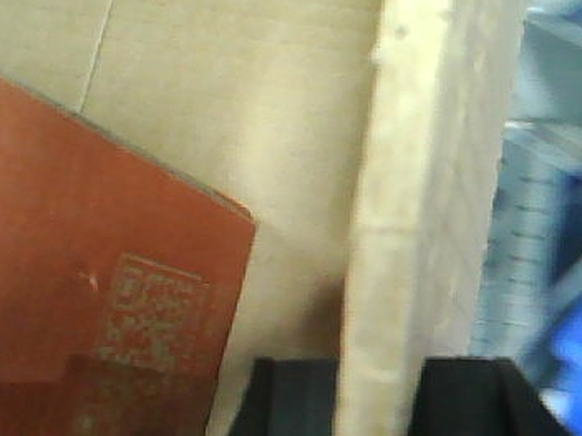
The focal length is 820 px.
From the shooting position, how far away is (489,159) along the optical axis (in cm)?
15.5

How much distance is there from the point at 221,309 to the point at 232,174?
0.160 ft

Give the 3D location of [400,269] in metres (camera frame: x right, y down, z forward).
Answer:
(0.011, 0.005, 0.082)

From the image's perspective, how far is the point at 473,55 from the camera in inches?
4.10

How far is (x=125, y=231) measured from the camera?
0.684ft

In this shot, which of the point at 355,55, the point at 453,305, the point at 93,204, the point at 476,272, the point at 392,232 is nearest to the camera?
the point at 392,232

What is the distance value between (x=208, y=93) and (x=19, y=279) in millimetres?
136

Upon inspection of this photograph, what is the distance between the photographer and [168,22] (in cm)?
30.5

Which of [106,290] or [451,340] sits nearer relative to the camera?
[451,340]

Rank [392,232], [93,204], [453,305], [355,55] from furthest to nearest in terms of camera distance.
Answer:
[355,55] > [93,204] > [453,305] > [392,232]

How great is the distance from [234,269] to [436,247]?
0.175m

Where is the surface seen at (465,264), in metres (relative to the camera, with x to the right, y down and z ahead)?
(0.030, 0.008, 0.138)

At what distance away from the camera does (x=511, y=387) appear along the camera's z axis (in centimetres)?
10.1

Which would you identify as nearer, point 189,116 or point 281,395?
point 281,395

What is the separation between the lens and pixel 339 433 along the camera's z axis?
0.083 metres

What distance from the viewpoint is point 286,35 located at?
0.963 feet

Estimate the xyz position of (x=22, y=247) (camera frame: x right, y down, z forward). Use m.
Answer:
(-0.054, 0.006, 0.175)

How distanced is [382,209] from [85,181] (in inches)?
4.84

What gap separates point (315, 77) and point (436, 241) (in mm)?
198

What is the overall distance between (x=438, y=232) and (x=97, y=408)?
142 mm

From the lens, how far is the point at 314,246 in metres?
0.277

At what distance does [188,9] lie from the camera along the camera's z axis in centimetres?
30.5
